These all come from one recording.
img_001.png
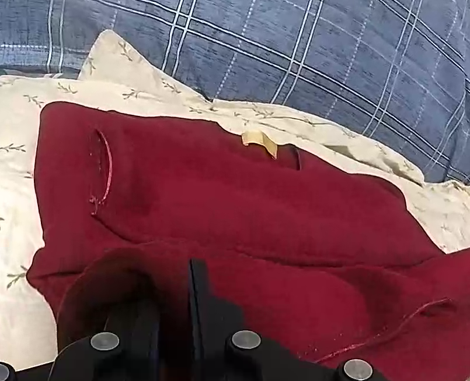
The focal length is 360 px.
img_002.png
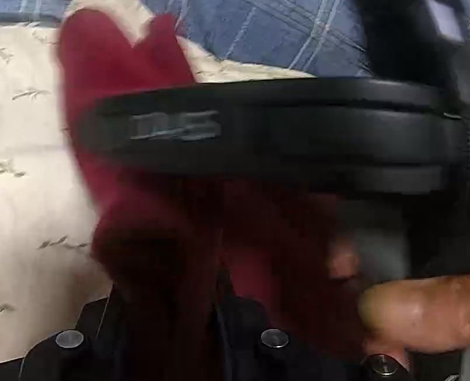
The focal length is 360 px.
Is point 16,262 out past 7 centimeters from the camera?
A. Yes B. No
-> A.
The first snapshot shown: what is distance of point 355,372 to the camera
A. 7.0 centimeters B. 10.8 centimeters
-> A.
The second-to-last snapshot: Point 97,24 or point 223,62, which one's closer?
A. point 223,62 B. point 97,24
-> B.
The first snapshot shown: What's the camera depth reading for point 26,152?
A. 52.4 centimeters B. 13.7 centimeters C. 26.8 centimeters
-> C.
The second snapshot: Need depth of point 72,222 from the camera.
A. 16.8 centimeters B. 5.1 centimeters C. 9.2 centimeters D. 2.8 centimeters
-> A.
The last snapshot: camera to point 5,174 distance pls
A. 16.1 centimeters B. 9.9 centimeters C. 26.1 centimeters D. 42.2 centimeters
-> A.
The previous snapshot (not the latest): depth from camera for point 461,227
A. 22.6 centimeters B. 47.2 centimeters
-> B.
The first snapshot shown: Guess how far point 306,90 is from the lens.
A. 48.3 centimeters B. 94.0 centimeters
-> A.
